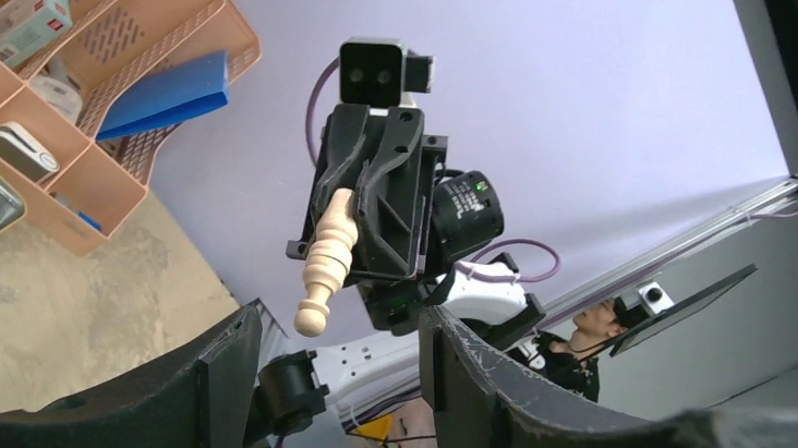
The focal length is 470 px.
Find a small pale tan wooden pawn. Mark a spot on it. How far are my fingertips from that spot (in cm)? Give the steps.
Where the fingertips would meet: at (345, 316), depth ≈ 14.8 cm
Small pale tan wooden pawn: at (329, 258), depth ≈ 17.1 cm
Ahead = object depth - fingertip depth = 17.1 - 14.8 = 2.3 cm
Right of the fingertips ≈ -0.7 cm
Down from the fingertips ≈ -1.7 cm
Straight-line distance = √(ahead² + right² + down²) = √(2.3² + (-0.7)² + (-1.7)²) = 2.9 cm
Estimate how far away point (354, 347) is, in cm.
59.4
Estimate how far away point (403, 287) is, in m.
0.387
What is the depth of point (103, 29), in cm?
67.6
